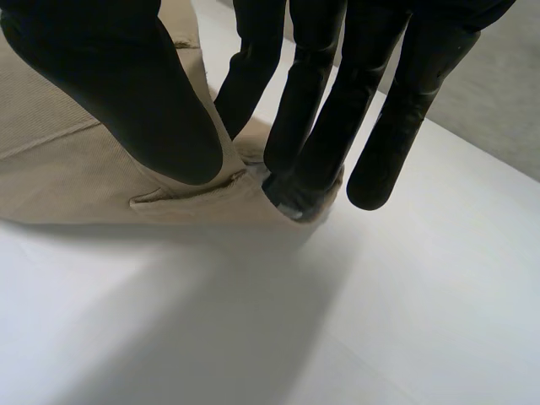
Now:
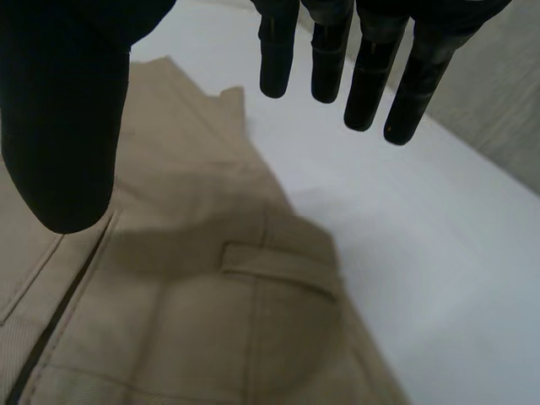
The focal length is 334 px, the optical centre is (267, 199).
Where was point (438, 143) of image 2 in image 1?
[287, 48]
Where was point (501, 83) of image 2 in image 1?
out of view
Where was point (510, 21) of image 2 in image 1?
out of view
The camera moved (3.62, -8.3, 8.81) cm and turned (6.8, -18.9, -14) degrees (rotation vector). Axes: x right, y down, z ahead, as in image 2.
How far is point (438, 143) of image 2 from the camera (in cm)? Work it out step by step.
Same point in image 1: (287, 48)
Lens distortion: small
With the camera's turn undone = (287, 48) rotated by (-6.8, 18.9, 14) degrees = (434, 105)
Shift in y = 105 − 143 = -38 px
Pixels from centre = 105 − 199 = -94 px
Depth = (focal length × move down − pixels from centre × move ahead) ÷ shift = (334 × (-8.3) − (-94) × 8.81) ÷ (-38) = (-2772.2 − (-828.14)) ÷ (-38) = -1944.06 ÷ (-38) = 51.2 cm
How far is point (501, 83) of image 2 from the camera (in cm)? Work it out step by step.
Same point in image 1: out of view, so can't triangulate
Estimated depth ≈ 48.4 cm
